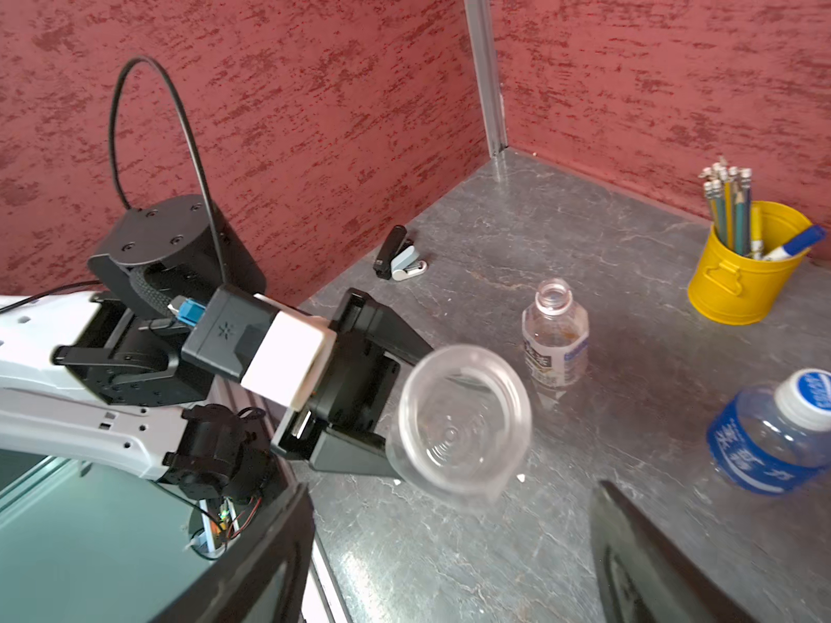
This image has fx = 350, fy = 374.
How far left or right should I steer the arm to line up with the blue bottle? right 226 millimetres
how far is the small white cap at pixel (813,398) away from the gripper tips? 254 millimetres
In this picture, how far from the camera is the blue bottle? 238 millimetres
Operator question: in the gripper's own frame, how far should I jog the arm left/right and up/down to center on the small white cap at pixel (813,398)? right 224 millimetres; down 56 millimetres
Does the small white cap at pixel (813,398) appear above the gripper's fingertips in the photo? yes
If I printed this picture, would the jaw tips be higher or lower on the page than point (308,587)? higher
